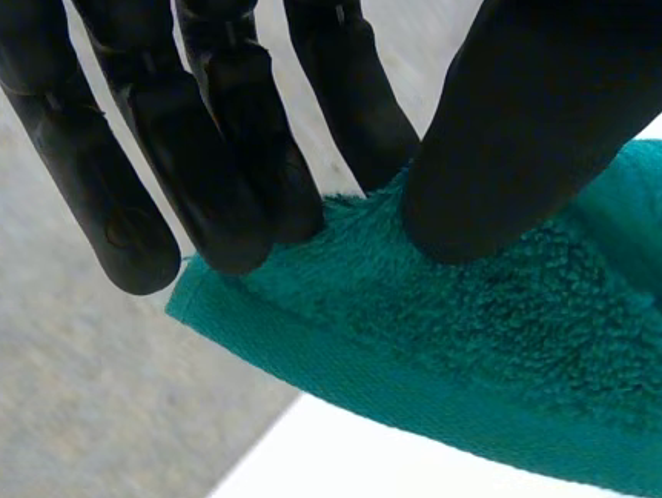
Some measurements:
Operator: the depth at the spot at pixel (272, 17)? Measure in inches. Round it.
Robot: Depth: 27 inches.
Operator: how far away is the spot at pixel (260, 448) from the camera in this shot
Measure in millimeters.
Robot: 632 millimeters from the camera.
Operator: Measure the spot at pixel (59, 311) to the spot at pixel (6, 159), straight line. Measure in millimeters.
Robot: About 158 millimeters apart.
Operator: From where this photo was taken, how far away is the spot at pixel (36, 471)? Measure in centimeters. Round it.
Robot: Looks like 57 centimeters.
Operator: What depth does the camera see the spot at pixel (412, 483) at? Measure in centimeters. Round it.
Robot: The spot at pixel (412, 483) sits about 39 centimeters away.
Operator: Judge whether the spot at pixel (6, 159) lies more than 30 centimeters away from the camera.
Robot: yes
